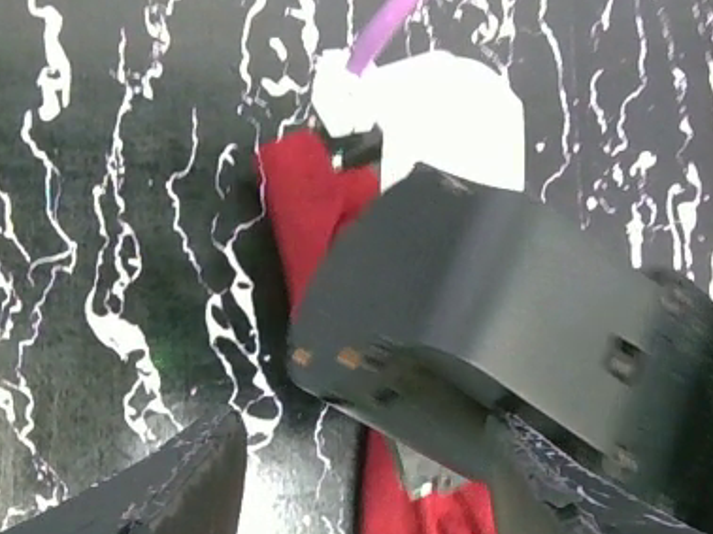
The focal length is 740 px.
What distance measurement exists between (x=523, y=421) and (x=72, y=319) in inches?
10.06

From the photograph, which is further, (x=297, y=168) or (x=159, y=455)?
(x=297, y=168)

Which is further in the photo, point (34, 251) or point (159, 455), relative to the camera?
point (34, 251)

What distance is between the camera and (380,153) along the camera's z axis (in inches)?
9.26

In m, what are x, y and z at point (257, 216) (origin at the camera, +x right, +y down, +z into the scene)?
(-0.050, -0.025, 0.377)

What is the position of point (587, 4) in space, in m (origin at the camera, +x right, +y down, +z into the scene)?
(0.149, -0.168, 0.482)

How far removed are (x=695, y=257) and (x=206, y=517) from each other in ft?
1.481

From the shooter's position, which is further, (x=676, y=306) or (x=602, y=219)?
(x=602, y=219)

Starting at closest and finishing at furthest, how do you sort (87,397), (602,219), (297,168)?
(87,397) < (297,168) < (602,219)

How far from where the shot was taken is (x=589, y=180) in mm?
460

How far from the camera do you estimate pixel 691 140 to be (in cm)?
50.0

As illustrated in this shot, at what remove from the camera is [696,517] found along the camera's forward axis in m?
0.152

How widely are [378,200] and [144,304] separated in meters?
0.218

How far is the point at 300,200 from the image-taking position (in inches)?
14.38

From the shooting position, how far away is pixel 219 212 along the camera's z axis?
0.370 meters

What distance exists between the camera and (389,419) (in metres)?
0.159

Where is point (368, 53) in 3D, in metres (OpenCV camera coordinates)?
(0.004, -0.070, 0.249)

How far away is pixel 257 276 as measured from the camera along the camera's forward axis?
37.2 cm

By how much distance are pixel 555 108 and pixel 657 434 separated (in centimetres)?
34.3

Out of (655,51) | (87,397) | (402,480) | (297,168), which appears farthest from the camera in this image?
(655,51)

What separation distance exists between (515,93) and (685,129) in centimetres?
13.7

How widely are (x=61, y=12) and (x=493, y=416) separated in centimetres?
30.7

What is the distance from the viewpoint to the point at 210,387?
1.161ft
